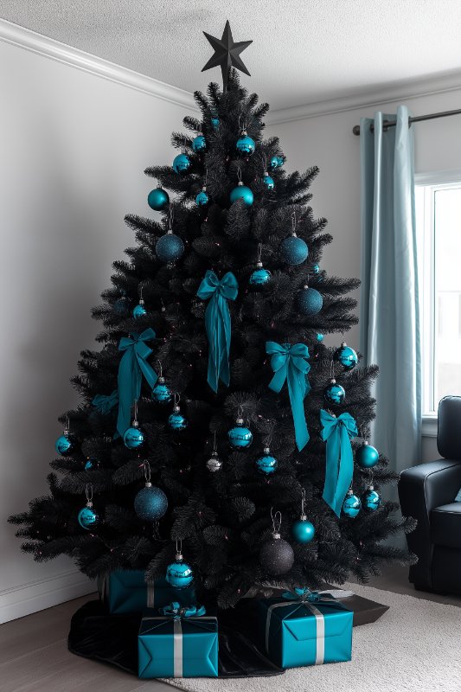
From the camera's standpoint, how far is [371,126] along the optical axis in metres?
4.07

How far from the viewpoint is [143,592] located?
298cm

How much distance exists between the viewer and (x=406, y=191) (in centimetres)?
391

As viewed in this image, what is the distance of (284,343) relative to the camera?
263 centimetres

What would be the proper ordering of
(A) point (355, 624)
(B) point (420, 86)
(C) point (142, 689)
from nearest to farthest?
(C) point (142, 689)
(A) point (355, 624)
(B) point (420, 86)

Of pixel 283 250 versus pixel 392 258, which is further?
pixel 392 258

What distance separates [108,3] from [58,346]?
4.88ft

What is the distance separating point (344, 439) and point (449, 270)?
183 centimetres

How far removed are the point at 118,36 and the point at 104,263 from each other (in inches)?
41.1

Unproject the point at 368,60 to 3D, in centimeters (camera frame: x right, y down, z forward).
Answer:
(68, -140, 360)

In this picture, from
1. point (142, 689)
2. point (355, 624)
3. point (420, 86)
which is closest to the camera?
point (142, 689)

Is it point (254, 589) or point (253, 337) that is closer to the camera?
point (253, 337)

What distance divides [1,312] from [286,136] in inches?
86.2

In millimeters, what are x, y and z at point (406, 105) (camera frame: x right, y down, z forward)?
(967, -1315, 4020)

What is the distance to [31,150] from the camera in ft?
10.7

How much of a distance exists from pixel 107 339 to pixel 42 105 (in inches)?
44.7

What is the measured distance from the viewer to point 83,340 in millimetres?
3543

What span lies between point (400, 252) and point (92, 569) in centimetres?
228

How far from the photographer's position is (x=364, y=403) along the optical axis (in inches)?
112

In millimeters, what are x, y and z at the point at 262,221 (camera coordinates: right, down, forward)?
(115, -448, 2646)

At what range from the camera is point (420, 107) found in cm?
397

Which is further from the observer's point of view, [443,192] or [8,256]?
[443,192]

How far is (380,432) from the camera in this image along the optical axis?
3984 millimetres
